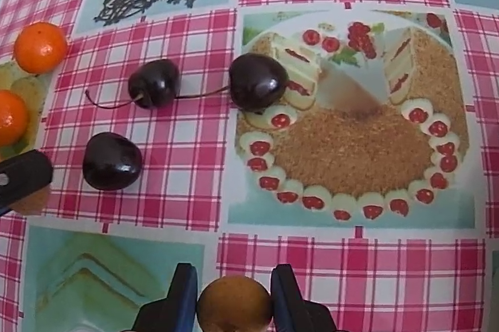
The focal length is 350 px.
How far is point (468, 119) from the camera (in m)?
0.138
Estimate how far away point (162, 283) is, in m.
0.158
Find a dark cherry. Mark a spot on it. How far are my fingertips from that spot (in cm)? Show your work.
Where the fingertips would meet: pixel (232, 277), depth ≈ 12.9 cm
Dark cherry: pixel (113, 161), depth ≈ 15.8 cm
Ahead = object depth - fingertip depth = 15.8 - 12.9 = 2.9 cm
Right of the fingertips ≈ -5.6 cm
Down from the fingertips ≈ -4.5 cm
Distance = √(ahead² + right² + down²) = √(2.9² + (-5.6)² + (-4.5)²) = 7.7 cm
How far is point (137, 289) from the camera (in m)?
0.160
